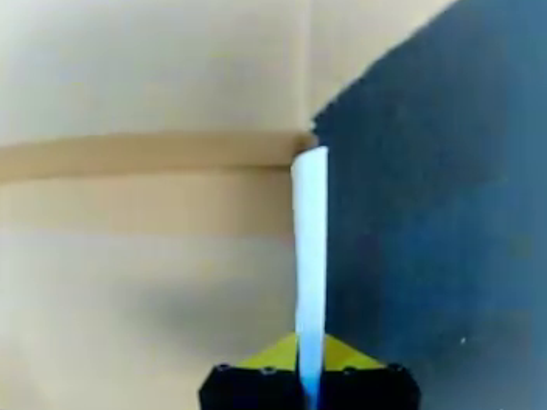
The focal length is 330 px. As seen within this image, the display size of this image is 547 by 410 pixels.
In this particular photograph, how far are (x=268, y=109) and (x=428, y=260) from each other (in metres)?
0.08

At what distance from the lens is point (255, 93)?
0.10m

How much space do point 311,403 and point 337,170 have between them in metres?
0.07

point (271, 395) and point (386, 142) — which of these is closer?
point (271, 395)

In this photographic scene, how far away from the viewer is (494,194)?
104mm

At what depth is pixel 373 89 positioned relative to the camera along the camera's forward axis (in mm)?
102

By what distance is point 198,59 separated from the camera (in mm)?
103

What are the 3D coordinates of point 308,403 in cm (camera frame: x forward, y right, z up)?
(7.6, 0.8, -5.3)

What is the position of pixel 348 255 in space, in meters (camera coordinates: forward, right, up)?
(0.107, 0.025, -0.017)

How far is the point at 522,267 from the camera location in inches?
4.19

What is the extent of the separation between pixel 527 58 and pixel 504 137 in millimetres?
43

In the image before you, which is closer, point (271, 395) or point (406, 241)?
point (271, 395)

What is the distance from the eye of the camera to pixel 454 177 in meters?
0.10

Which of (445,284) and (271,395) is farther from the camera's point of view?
(445,284)

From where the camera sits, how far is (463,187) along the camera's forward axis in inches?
4.10

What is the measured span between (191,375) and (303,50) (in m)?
0.13

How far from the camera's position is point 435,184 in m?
0.10

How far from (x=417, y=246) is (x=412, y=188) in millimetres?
20

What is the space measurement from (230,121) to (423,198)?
0.07 meters

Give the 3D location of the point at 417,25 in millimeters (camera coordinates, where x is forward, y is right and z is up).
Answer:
(100, 52, 68)

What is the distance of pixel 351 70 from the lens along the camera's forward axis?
0.334ft
